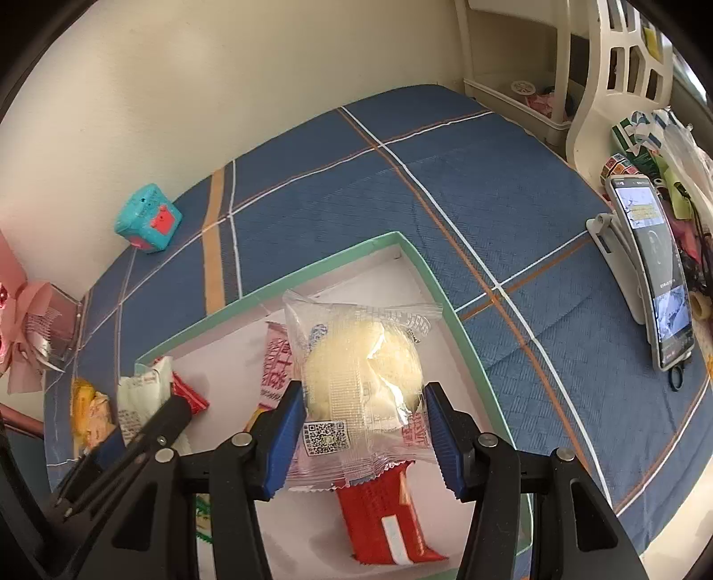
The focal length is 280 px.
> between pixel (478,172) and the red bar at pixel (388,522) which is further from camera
pixel (478,172)
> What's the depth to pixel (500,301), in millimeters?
182
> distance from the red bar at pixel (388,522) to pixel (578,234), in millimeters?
272
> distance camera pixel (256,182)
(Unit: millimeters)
315
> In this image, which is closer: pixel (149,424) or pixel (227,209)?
pixel (149,424)
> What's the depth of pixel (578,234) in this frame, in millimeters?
185
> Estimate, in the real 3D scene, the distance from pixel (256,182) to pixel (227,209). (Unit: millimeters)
52
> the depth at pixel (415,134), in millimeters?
284
